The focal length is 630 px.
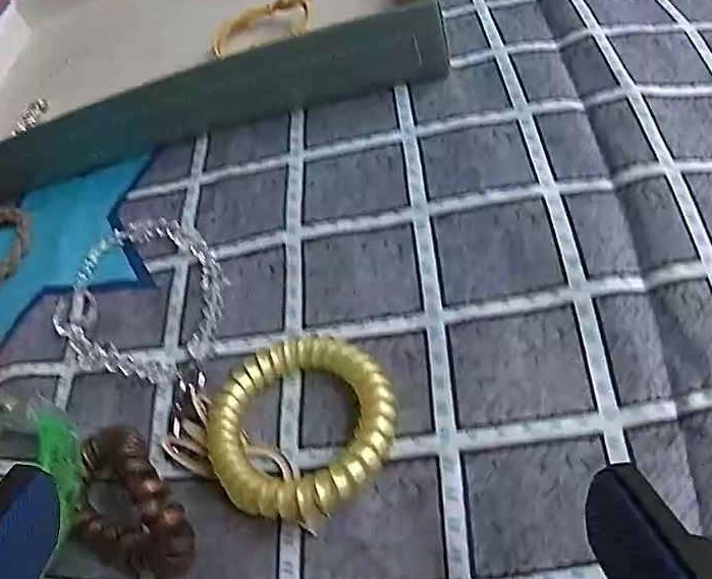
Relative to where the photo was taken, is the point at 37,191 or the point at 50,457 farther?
the point at 37,191

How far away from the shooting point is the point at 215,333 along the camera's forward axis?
197 mm

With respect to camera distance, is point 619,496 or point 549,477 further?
point 549,477

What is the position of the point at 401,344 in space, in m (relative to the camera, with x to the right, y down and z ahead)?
(0.013, 0.016, 0.179)

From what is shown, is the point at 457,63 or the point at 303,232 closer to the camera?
the point at 303,232

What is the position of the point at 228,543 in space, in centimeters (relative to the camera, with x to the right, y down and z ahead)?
(-3.4, 6.9, 15.7)

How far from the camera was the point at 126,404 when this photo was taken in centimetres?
19.1

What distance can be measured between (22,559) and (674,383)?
154 mm

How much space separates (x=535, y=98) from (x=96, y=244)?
18.1cm

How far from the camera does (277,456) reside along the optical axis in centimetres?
16.6

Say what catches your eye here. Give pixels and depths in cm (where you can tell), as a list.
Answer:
- teal tray [175, 107]: 24.1 cm
- brown coil tie [133, 534]
- clear bead bracelet [215, 275]
- yellow cord bracelet [261, 24]
- gold coil tie [379, 403]

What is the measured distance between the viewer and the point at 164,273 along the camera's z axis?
8.62 inches

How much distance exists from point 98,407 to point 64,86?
0.22 meters

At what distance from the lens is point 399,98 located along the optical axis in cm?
23.9

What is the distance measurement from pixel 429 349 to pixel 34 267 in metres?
0.17

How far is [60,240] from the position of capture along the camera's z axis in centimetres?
24.6

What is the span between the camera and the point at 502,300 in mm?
178

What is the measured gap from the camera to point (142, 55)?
0.31 meters
